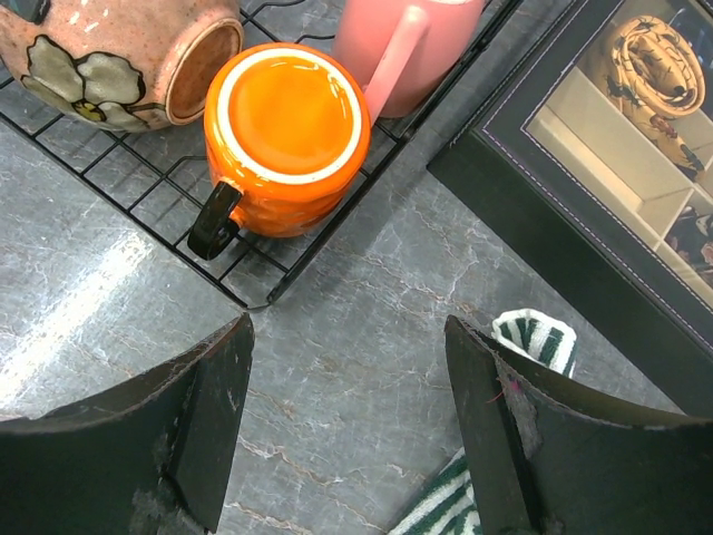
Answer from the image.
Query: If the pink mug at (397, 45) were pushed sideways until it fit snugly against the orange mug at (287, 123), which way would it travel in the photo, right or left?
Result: Left
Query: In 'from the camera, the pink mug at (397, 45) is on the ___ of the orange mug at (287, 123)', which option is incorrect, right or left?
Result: Left
